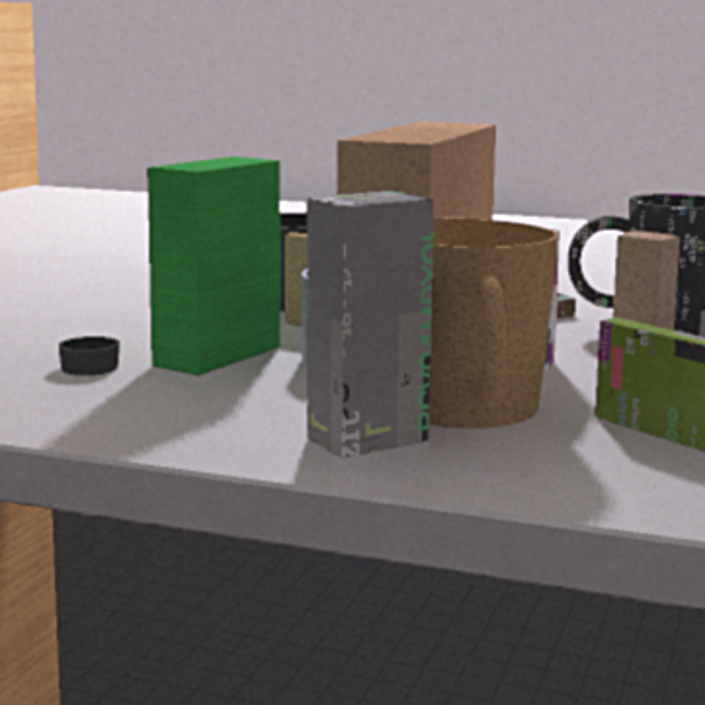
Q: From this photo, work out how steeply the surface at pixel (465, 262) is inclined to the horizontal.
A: roughly 88°
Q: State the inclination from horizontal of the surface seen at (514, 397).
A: roughly 85°
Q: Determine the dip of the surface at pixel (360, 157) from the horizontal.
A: roughly 90°
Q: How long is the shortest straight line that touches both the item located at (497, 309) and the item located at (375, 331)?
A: roughly 0.5 centimetres
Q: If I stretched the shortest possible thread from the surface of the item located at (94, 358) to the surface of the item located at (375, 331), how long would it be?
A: roughly 16.7 centimetres
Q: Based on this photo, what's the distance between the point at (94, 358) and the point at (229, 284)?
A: roughly 9.0 centimetres
